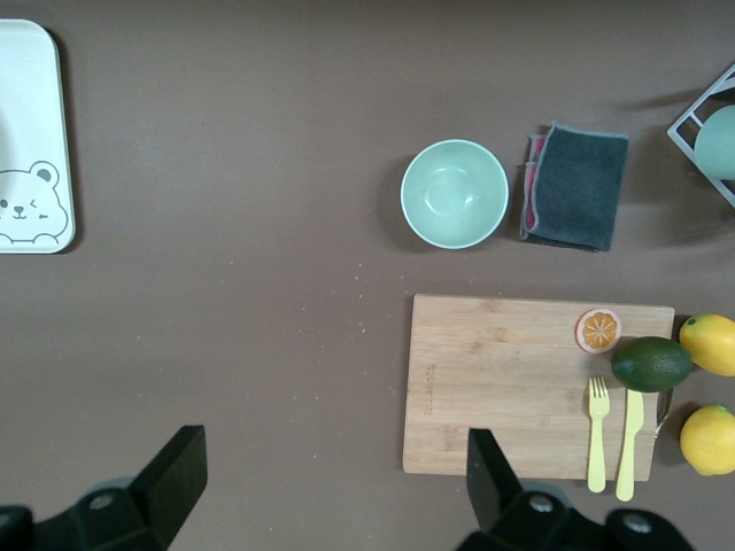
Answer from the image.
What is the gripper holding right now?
The gripper isn't holding anything; its jaws are open and empty.
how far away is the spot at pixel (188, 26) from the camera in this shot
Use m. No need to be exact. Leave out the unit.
0.51
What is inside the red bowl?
The bowl is mint green, and it's empty.
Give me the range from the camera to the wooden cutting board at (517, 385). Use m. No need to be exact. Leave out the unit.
0.56
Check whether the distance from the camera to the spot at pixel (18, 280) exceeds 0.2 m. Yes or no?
yes
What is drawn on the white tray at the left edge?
It has a simple line drawing of a bear on it.
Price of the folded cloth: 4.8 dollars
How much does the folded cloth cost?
4.8 dollars
